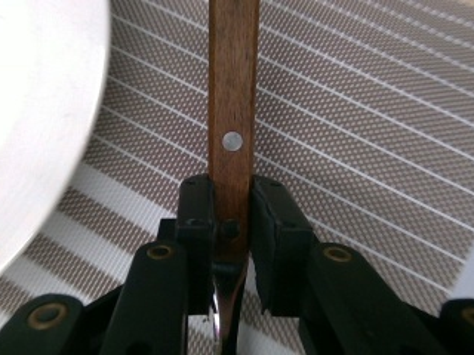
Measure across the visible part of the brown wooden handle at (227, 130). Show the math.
True size ≈ 1.1 cm
Opposite edges: (209, 130), (252, 130)
Apparent size = 252 - 209 = 43 px
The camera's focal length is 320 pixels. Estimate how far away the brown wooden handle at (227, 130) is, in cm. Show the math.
Depth = focal length * true size / apparent size = 320 * 1.1 / 43 = 8.2 cm
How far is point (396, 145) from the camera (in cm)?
13.2
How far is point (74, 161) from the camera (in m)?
0.103
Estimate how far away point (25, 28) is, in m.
0.132
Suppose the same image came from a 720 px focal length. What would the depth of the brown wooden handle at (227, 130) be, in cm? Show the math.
Depth = focal length * true size / apparent size = 720 * 1.1 / 43 = 18.4 cm
